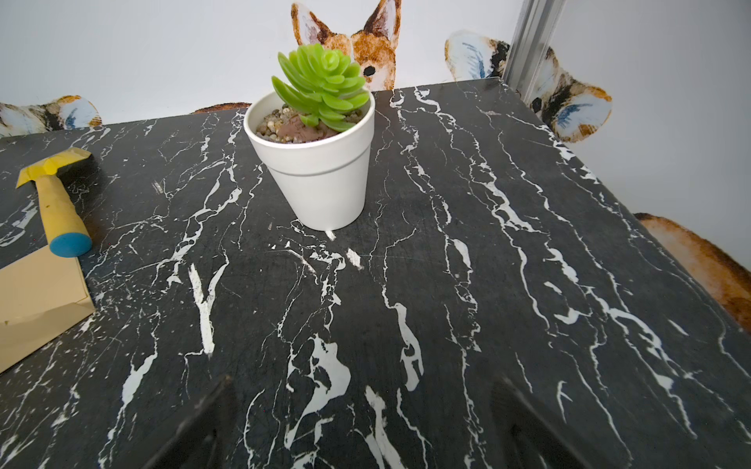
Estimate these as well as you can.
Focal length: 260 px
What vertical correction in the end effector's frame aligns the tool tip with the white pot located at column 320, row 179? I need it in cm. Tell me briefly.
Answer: It's 4.1cm up.
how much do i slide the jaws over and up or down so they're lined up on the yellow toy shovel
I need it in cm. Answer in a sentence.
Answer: The alignment correction needed for the yellow toy shovel in the gripper frame is 27.4cm left and 0.9cm up.
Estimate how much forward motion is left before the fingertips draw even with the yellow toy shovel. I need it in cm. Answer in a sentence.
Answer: Looking down the gripper's axis, the fingertips are behind the yellow toy shovel by 15.8cm.
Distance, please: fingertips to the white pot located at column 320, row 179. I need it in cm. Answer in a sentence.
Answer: From the end effector fingertips to the white pot it is 12.6cm.
